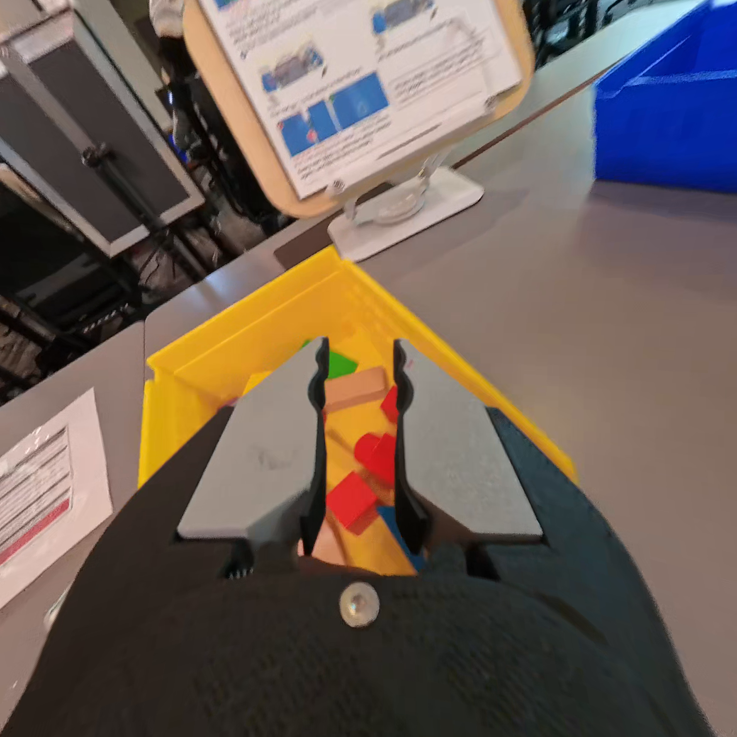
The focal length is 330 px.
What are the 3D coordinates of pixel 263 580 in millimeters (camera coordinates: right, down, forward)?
(-17, 33, 52)

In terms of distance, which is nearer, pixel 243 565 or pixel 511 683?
pixel 511 683

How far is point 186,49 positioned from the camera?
142.1cm

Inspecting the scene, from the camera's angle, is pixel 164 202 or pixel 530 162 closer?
pixel 530 162

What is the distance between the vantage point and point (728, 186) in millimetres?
331

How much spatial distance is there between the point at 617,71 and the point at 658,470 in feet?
1.371

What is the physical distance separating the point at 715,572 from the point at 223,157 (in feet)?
6.353

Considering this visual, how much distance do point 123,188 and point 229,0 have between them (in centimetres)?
43.7

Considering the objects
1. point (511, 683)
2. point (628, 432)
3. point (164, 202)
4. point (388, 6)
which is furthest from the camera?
point (164, 202)

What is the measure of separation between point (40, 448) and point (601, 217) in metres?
0.790

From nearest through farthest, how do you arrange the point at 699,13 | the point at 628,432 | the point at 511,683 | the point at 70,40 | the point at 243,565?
1. the point at 511,683
2. the point at 243,565
3. the point at 628,432
4. the point at 699,13
5. the point at 70,40

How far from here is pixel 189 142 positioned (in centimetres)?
168.6

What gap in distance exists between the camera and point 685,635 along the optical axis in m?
0.169

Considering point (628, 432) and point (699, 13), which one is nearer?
point (628, 432)

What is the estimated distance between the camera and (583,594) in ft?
0.180

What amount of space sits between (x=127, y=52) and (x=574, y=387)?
6936 mm

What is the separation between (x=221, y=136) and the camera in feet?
4.701

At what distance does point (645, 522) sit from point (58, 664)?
26.4 centimetres

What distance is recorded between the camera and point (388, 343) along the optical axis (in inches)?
12.05

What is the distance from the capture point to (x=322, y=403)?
11.5cm

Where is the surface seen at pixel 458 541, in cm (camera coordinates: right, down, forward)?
(1.7, 3.3, 6.4)

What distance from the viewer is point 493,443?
0.274ft

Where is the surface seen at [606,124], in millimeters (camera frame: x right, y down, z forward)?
(254, -261, 366)
